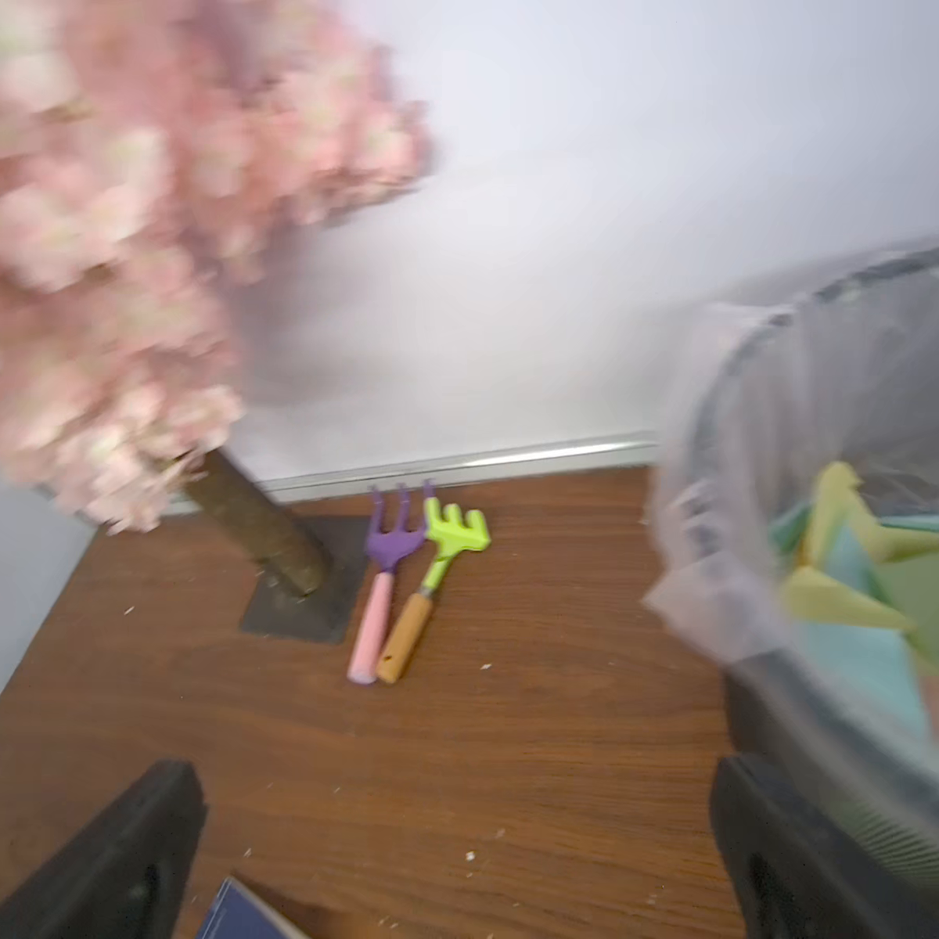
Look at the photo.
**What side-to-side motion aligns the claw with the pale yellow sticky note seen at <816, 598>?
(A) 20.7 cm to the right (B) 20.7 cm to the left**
(A) 20.7 cm to the right

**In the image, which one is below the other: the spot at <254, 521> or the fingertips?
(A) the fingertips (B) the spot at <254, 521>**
(A) the fingertips

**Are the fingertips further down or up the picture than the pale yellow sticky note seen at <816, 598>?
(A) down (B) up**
(A) down

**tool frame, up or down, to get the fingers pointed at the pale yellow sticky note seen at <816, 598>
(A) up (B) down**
(B) down

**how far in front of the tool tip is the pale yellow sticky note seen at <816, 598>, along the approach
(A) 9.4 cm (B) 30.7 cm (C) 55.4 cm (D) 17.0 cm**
(D) 17.0 cm

